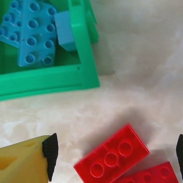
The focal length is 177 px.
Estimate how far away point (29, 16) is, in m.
0.166
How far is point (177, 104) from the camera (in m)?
0.181
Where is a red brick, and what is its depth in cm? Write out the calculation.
Position in the image: (112, 156)
Opposite edges: (100, 144), (123, 174)
Size in the image = √((123 - 100)² + (174 - 144)²) = 38 px
True size ≈ 3.2 cm
Depth = focal length × true size / size in the image = 177 × 3.2 / 38 = 14.9 cm
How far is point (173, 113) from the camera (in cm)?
18.0
